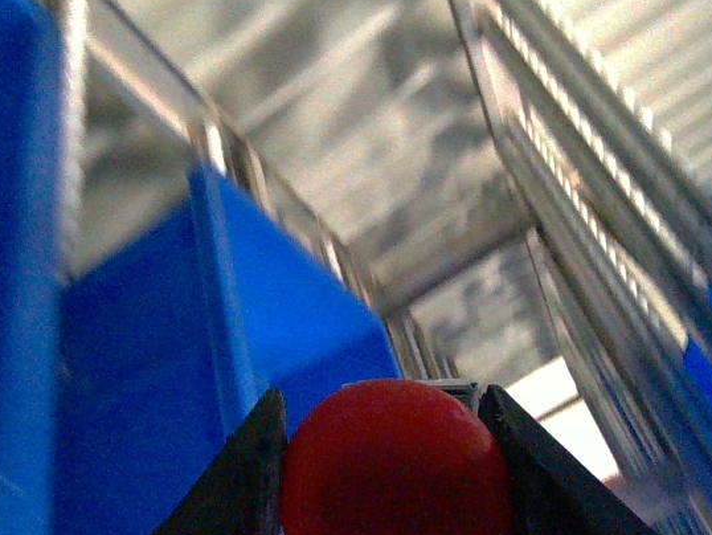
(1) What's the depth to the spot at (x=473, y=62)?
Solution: ~42.8 inches
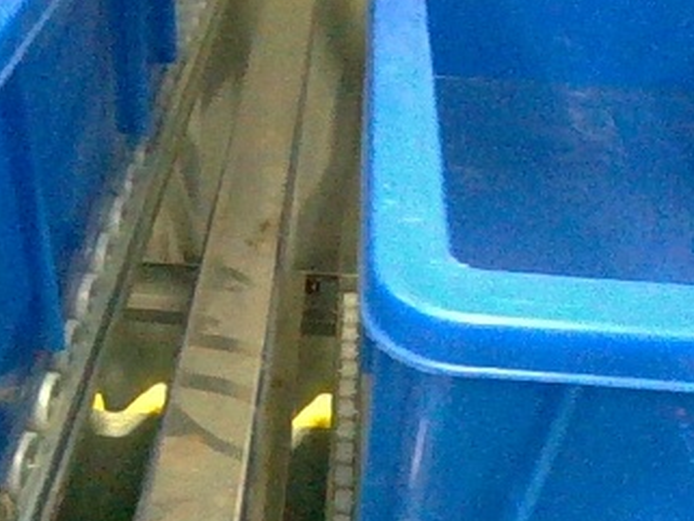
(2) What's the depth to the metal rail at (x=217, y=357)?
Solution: ~14.5 inches
